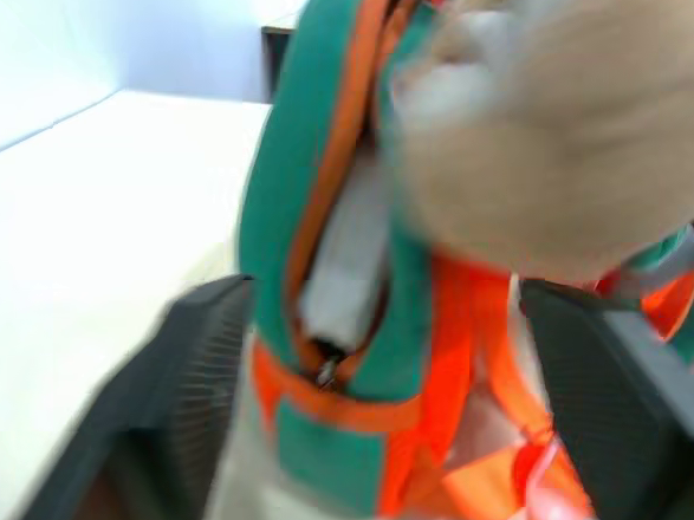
distance from camera to the surface at <212, 395> in mm? Leave out the unit.
75

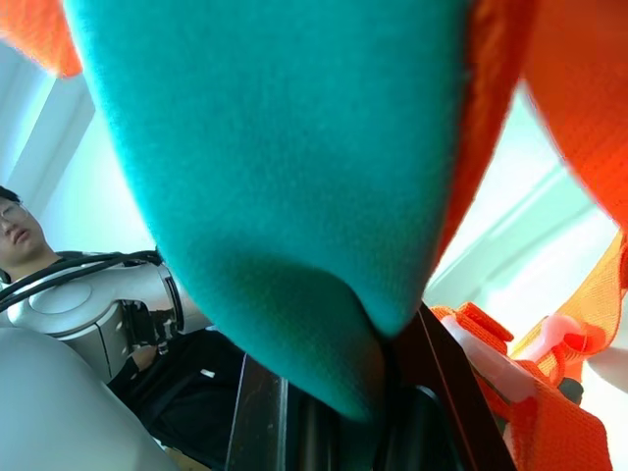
distance from camera to the surface at <417, 308> in mm? Leave out the unit.
62

